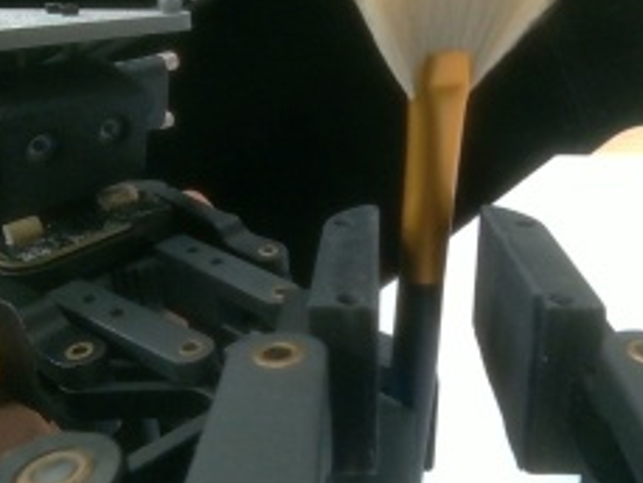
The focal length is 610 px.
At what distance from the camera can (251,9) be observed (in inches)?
45.83

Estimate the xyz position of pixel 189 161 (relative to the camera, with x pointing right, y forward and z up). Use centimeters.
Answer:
(-24.4, 116.0, 15.1)

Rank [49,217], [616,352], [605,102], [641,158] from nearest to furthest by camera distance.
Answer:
[616,352] < [49,217] < [641,158] < [605,102]

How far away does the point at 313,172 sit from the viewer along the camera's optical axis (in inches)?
49.18

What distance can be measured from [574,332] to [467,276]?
0.42 meters

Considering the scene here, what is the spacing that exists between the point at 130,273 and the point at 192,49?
1.05 meters

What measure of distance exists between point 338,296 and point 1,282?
0.10 m

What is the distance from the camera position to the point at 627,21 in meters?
1.17

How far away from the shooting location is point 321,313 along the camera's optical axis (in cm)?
7.5

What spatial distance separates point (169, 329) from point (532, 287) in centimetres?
8.3

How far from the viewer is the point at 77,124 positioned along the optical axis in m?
0.16

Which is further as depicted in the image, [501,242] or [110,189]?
[110,189]

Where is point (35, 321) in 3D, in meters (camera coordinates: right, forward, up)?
(-0.060, 0.135, -0.017)

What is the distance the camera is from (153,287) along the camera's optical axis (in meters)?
0.17

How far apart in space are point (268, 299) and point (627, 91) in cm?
132.9

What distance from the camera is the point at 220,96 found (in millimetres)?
1163

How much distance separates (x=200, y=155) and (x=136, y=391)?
107.4 centimetres

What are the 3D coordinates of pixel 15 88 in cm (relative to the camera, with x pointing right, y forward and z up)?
(-7.5, 15.6, 3.8)

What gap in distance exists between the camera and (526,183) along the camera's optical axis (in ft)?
1.88

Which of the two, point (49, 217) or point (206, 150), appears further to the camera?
point (206, 150)

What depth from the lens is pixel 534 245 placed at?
86 mm

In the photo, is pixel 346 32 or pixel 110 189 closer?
pixel 110 189

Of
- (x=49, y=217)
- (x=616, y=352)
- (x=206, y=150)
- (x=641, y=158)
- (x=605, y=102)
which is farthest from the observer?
(x=605, y=102)
